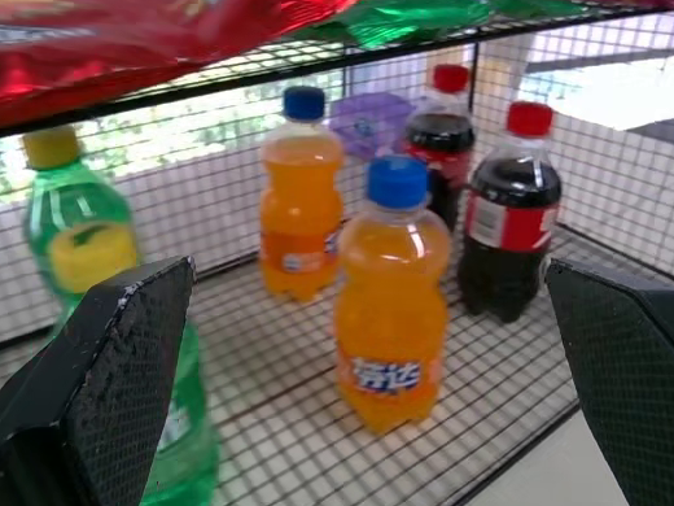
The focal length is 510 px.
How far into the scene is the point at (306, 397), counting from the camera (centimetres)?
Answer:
Somewhere near 33 centimetres.
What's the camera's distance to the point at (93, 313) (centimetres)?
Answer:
Looks like 7 centimetres.
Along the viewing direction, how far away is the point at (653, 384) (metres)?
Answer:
Looks like 0.07 metres.
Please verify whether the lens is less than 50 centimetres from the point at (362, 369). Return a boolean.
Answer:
true
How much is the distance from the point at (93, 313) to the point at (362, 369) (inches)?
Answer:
Around 9 inches.
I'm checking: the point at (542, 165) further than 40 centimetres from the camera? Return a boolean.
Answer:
false
